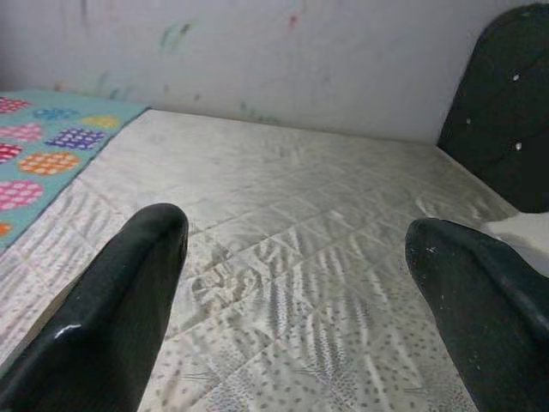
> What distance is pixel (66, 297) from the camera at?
6 cm.
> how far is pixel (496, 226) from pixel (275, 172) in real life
56 cm.
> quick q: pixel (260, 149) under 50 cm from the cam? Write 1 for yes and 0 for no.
0
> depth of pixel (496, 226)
77 cm.
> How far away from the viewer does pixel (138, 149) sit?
98 cm.
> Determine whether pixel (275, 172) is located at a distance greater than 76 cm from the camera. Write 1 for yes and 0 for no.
1
